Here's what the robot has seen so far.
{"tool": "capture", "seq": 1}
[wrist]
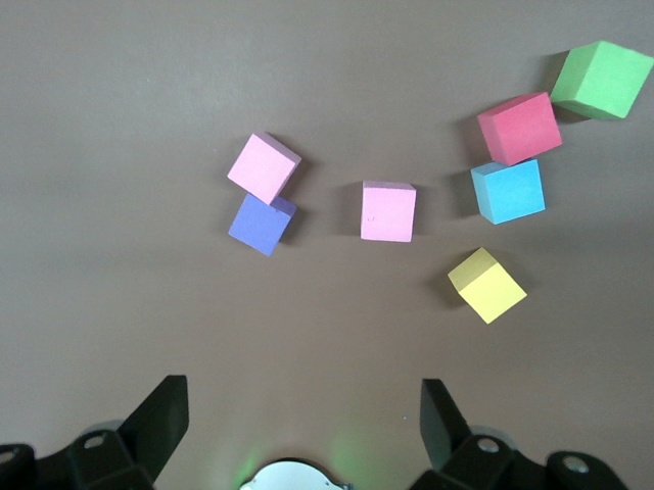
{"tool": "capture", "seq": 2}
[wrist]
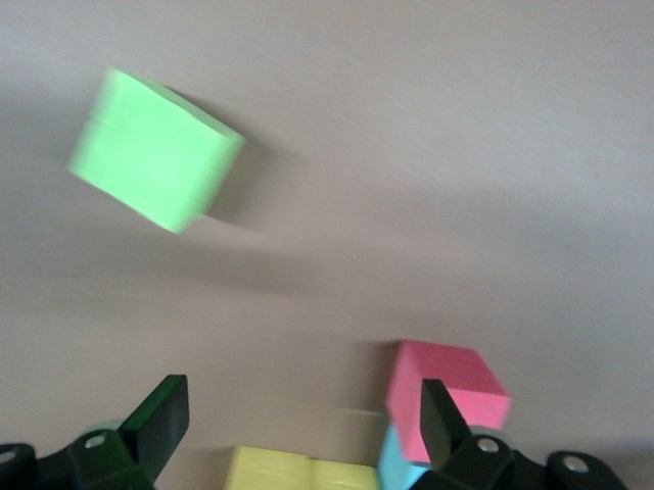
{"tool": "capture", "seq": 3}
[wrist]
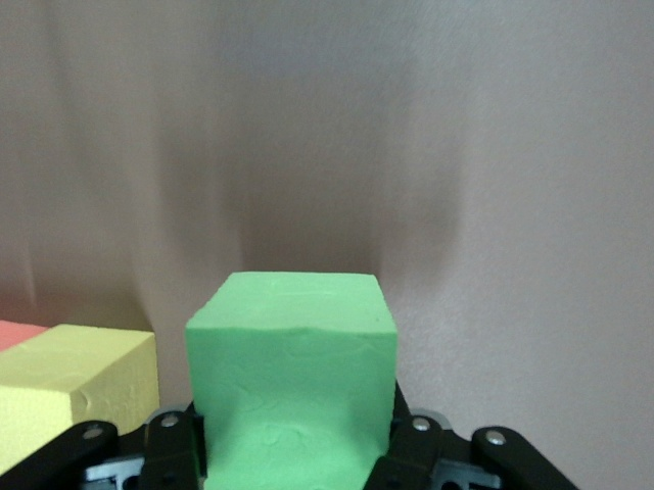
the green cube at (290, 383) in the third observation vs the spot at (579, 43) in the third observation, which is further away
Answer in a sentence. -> Of the green cube at (290, 383) in the third observation and the spot at (579, 43) in the third observation, the one sitting further away is the spot at (579, 43) in the third observation.
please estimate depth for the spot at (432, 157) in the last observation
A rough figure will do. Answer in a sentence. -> By my estimate, the spot at (432, 157) in the last observation is 7 inches from the camera.
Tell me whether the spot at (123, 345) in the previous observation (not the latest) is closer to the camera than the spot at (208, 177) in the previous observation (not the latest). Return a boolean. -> False
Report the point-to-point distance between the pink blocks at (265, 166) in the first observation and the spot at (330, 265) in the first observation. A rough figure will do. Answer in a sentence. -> The distance from the pink blocks at (265, 166) in the first observation to the spot at (330, 265) in the first observation is 7 inches.
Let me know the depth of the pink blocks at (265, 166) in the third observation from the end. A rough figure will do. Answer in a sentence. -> The z-distance from the camera to the pink blocks at (265, 166) in the third observation from the end is 18 inches.
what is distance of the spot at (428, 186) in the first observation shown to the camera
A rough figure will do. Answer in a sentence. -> The distance between the camera and the spot at (428, 186) in the first observation shown comes out to 20 inches.
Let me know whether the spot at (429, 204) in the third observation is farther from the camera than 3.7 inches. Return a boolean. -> True
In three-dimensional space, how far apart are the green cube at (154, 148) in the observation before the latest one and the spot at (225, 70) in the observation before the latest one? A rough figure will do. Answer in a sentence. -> distance from the green cube at (154, 148) in the observation before the latest one to the spot at (225, 70) in the observation before the latest one is roughly 3 inches
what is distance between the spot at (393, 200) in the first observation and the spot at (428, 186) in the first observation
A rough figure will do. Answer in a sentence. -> The spot at (428, 186) in the first observation lies at a distance from the spot at (393, 200) in the first observation of about 3 inches.
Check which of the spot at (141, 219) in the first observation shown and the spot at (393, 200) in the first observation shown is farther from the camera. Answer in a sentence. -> Seen from the camera, of the spot at (141, 219) in the first observation shown and the spot at (393, 200) in the first observation shown the further one is the spot at (141, 219) in the first observation shown.
